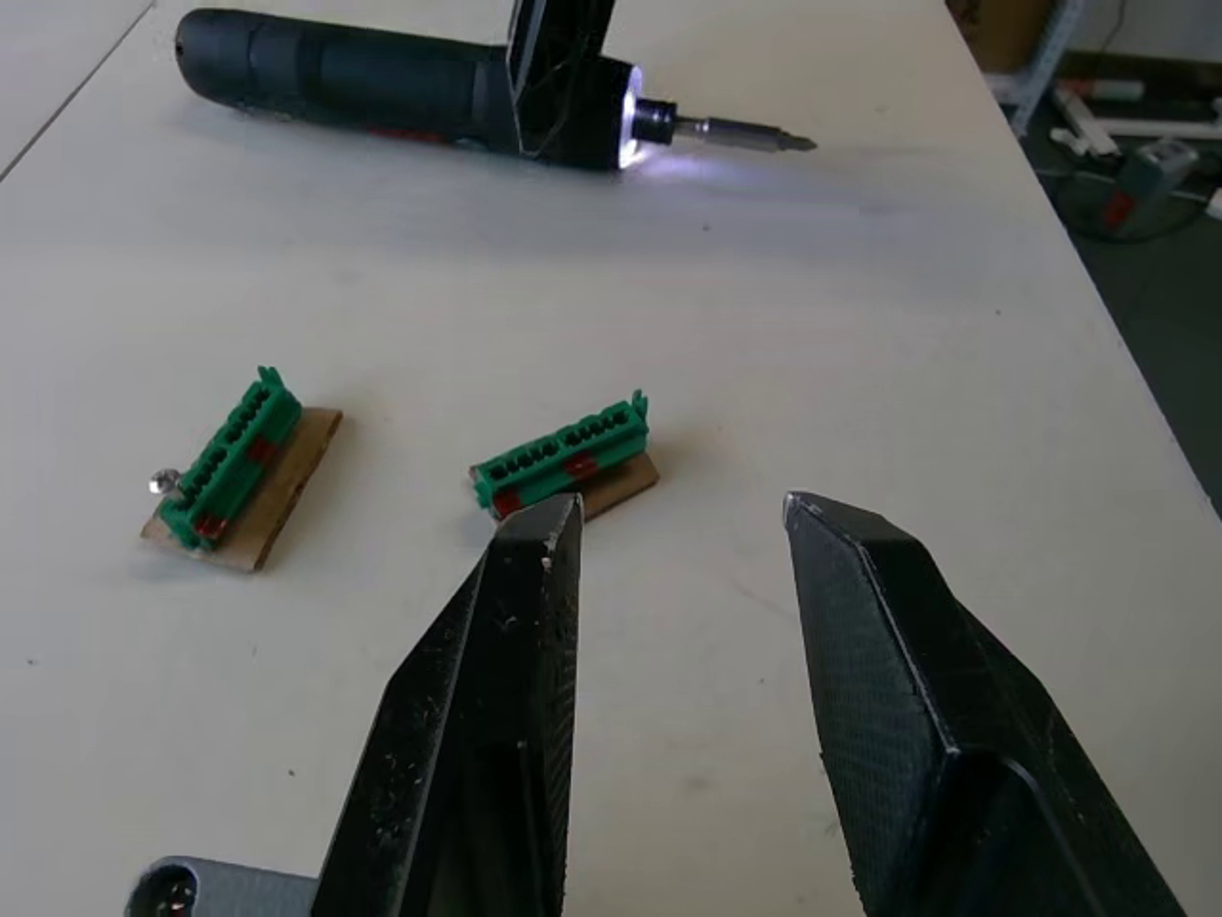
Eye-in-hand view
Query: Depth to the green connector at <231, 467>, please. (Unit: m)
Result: About 0.182 meters
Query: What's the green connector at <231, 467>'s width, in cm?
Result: About 1.4 centimeters
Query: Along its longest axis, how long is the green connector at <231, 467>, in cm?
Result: About 4.5 centimeters
